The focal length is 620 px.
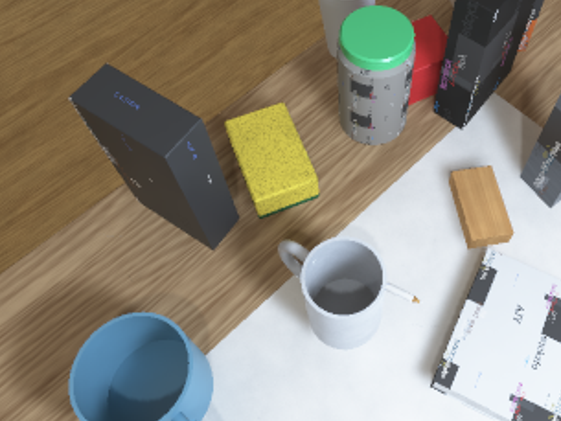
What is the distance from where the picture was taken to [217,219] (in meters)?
0.575

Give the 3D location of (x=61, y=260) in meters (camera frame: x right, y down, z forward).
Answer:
(-0.201, 0.044, 0.618)

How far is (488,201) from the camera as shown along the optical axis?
0.569 meters

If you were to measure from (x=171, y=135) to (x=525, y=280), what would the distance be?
12.76 inches

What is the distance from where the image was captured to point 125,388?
555 millimetres

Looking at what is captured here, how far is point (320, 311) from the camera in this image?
46.8cm

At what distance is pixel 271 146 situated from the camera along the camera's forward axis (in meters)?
0.602

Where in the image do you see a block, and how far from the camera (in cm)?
(480,206), 56.8 cm

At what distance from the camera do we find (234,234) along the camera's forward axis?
610 millimetres

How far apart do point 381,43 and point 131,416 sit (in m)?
0.374

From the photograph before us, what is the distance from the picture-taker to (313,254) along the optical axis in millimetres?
488

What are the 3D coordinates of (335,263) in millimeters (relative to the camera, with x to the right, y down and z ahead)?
(48, 45, 535)

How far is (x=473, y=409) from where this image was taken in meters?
0.516
